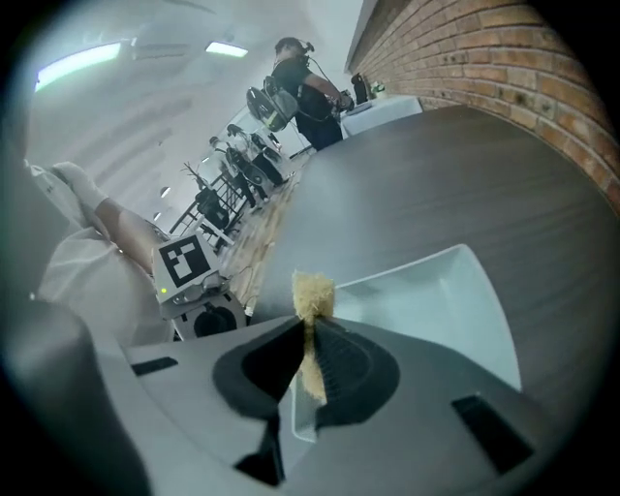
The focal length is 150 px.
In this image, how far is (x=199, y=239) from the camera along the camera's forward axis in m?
0.172

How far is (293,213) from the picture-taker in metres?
0.395

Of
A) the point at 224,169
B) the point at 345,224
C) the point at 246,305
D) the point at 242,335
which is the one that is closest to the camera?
the point at 242,335

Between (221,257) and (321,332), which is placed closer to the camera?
(321,332)

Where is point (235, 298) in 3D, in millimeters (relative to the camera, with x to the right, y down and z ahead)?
(-119, 88, 215)

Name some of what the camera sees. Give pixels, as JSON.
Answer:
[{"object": "person", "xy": [304, 77]}]

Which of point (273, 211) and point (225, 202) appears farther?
point (225, 202)

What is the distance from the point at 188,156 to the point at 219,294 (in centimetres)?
431.1

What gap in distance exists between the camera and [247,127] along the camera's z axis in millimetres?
3343

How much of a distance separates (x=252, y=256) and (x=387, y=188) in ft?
6.105

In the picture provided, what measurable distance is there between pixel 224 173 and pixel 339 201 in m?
3.413

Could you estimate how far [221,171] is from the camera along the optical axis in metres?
2.725

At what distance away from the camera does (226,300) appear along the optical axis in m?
0.202

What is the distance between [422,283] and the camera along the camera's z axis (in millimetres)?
143

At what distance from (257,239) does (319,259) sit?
1.971m

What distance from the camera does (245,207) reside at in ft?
10.829

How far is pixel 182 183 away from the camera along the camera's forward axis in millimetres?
2399

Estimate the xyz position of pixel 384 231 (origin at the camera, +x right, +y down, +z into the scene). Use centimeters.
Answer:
(11.7, -2.2, 21.3)
